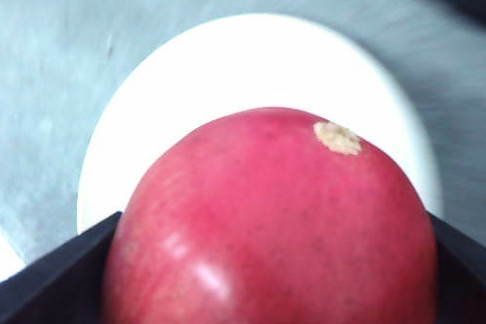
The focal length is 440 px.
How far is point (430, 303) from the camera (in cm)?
9.0
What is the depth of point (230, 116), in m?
0.10
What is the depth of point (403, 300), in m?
0.08
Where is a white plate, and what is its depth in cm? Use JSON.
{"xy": [240, 62], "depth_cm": 27.0}
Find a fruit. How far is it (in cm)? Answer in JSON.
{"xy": [274, 236], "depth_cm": 7.6}
